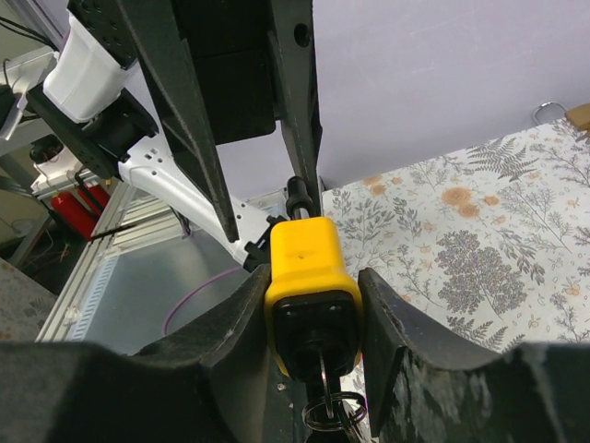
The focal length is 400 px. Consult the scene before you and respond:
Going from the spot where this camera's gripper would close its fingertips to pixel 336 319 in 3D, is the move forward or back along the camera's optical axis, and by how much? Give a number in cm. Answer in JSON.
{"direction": "back", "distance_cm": 3.8}

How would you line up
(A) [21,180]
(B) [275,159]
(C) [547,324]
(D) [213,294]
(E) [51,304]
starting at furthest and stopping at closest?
1. (A) [21,180]
2. (E) [51,304]
3. (B) [275,159]
4. (D) [213,294]
5. (C) [547,324]

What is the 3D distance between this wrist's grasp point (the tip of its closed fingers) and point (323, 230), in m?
0.026

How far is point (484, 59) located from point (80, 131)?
62.9 cm

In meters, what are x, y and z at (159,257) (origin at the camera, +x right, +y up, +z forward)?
(-0.273, -0.073, 0.829)

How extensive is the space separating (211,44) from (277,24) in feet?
0.127

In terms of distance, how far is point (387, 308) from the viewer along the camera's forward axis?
99 mm

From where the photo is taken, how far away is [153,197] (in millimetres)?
1024

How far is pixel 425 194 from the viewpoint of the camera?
2.189 feet

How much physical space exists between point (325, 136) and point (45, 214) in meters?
2.648

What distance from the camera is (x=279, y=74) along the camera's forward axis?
7.13 inches

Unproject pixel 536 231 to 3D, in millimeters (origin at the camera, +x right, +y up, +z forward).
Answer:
(336, -13, 532)

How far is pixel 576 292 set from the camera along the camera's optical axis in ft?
1.482

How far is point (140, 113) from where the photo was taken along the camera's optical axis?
0.509 metres

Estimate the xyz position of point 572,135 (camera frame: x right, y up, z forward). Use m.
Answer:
(0.465, 0.144, 0.634)

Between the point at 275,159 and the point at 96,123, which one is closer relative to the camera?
the point at 96,123

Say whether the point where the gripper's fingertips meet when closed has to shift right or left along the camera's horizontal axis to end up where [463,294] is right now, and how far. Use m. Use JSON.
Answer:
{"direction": "right", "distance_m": 0.212}

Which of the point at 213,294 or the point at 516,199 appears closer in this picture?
the point at 516,199

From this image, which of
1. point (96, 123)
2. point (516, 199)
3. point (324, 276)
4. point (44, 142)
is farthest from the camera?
point (44, 142)

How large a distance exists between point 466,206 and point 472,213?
1.9 centimetres

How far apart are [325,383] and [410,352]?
0.047m

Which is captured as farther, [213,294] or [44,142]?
[44,142]

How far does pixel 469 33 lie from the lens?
63.8 cm

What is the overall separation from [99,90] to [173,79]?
0.924 feet

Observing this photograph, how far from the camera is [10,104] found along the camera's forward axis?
0.580 meters

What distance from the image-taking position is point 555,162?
0.606m

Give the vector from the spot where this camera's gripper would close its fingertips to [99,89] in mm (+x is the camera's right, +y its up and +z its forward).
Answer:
(-199, 148, 252)
